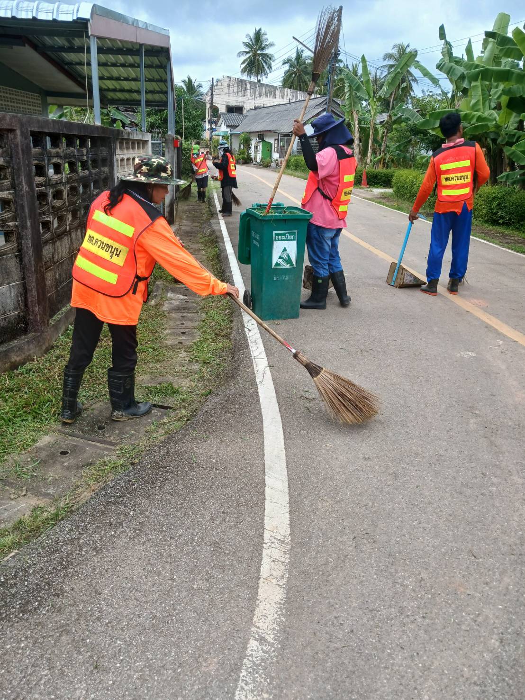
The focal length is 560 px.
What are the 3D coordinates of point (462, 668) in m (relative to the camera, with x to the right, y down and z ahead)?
(0.77, 1.23, 2.15)

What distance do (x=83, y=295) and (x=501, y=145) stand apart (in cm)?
1527

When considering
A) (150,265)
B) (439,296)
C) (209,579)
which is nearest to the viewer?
(209,579)

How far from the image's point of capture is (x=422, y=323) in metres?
6.38

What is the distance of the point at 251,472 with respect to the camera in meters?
3.40

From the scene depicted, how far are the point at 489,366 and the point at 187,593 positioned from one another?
3.75 m

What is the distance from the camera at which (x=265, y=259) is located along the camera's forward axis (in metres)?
5.82

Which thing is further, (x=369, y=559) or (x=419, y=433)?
(x=419, y=433)

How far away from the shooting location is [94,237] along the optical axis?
12.0 feet

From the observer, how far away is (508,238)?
42.0ft

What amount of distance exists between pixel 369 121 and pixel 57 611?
29.7m

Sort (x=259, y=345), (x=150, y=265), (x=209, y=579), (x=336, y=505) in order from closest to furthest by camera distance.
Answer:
(x=209, y=579)
(x=336, y=505)
(x=150, y=265)
(x=259, y=345)

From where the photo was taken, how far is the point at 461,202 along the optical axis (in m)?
7.05

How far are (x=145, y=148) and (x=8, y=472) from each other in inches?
350

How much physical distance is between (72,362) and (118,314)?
511mm

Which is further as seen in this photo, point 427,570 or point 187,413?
point 187,413

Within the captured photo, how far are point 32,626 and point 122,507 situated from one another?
0.83m

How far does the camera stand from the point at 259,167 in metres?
47.1

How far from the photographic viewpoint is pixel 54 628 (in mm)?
2264

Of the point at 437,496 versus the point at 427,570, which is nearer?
the point at 427,570

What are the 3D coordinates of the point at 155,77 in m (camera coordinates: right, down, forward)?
(-2.96, -7.51, 15.34)

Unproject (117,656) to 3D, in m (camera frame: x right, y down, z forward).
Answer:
(-0.56, 1.18, 2.14)

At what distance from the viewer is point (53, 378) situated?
4473 mm
